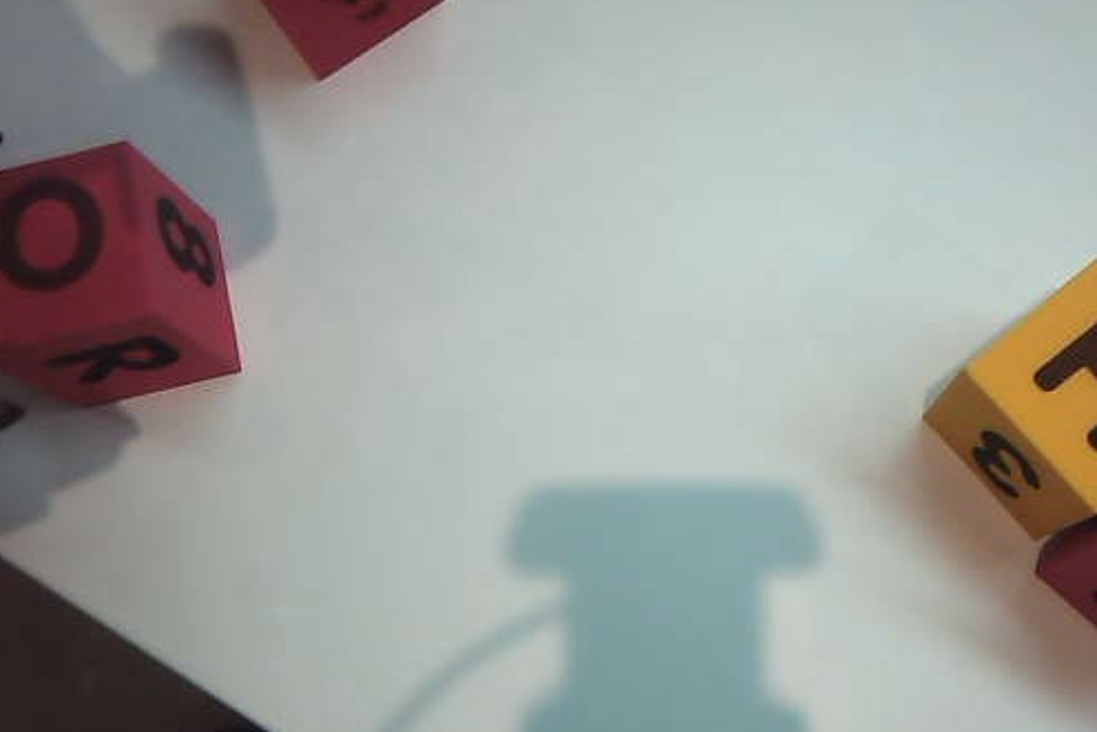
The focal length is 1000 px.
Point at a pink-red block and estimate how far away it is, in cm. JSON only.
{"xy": [96, 284], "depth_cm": 26.2}
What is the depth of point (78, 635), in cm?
105.6
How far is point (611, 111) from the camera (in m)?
0.322
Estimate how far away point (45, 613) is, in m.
1.060
